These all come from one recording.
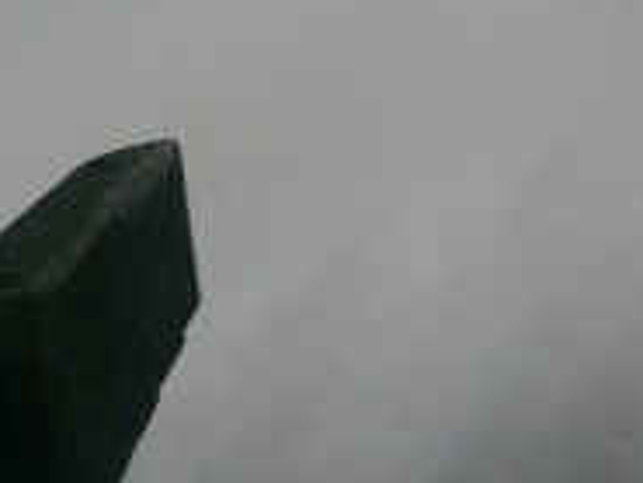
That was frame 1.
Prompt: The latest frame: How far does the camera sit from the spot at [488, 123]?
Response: About 0.168 metres

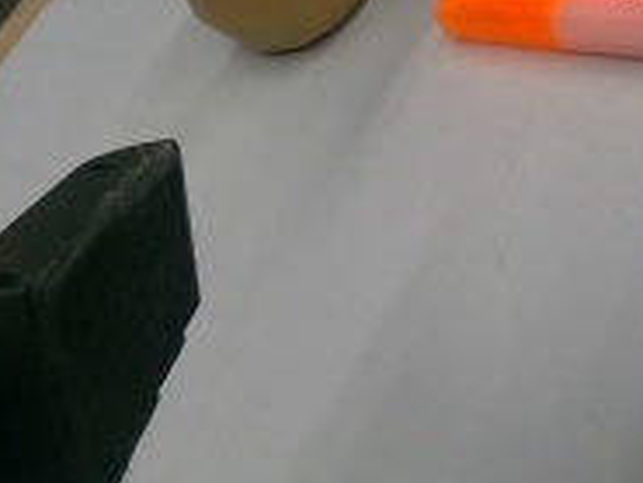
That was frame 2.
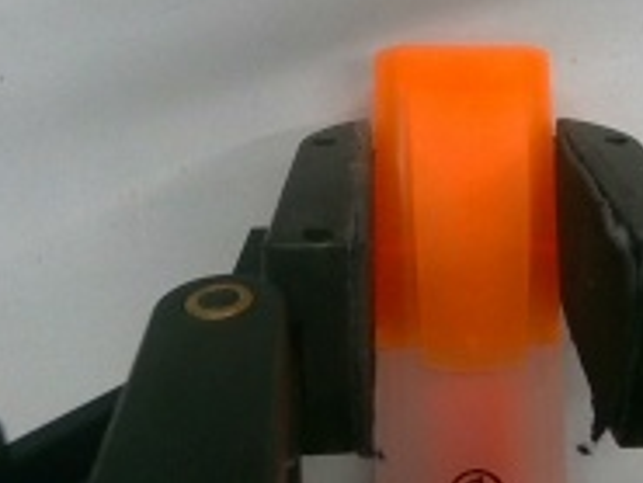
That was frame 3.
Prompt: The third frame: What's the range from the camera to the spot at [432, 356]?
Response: About 0.090 metres

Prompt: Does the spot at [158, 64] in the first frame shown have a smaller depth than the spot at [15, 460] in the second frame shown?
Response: No

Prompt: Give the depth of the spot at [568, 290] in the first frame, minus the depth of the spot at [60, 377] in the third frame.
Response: 0.029 metres

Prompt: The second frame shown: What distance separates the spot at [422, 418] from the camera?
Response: About 0.157 metres

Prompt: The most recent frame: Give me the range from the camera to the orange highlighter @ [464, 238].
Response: About 0.090 metres

